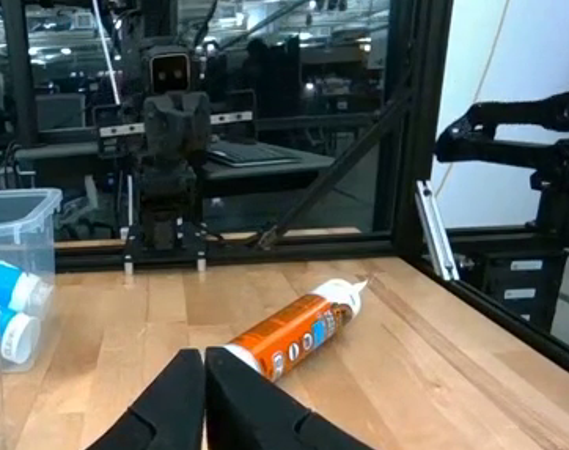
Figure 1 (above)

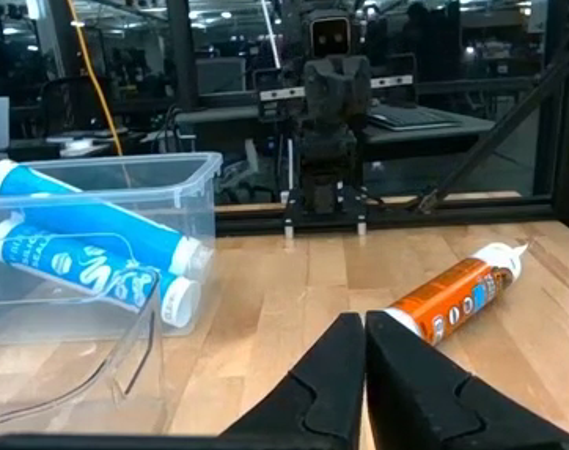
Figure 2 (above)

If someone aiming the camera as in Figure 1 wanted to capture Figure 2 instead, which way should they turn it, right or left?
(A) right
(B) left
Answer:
B
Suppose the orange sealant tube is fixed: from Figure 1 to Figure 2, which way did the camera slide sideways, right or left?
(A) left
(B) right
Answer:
A
